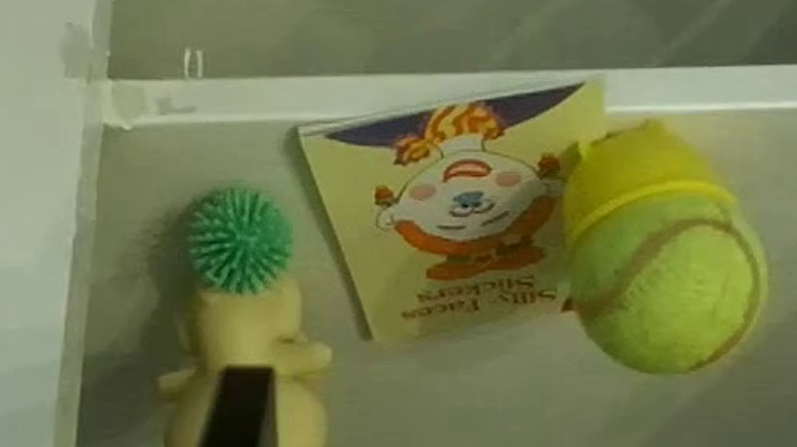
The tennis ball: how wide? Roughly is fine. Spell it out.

Six centimetres

